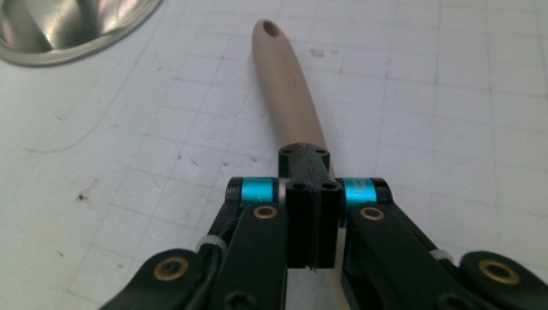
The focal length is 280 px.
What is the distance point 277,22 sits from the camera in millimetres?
176

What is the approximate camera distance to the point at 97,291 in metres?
0.120

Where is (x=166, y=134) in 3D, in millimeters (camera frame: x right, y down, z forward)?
(-58, -11, 151)

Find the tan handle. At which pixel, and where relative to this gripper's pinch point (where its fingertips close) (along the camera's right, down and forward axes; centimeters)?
(291, 84), offset (-0.2, -3.8, 0.9)

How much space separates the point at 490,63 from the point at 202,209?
0.162 metres

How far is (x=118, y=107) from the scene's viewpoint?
0.164 meters

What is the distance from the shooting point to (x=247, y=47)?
0.170 meters

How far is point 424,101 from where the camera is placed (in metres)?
0.138

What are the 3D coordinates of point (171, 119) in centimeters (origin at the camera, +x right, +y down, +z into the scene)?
(-5.7, -2.0, 15.5)

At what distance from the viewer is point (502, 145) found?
0.124 metres

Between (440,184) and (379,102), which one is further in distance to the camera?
(379,102)

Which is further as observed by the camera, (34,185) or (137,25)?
(137,25)

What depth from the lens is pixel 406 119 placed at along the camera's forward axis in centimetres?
13.6

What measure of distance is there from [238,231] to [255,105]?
0.100 m

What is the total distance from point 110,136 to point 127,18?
0.093 meters

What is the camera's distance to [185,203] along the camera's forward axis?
5.20 inches

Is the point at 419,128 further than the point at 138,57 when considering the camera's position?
No
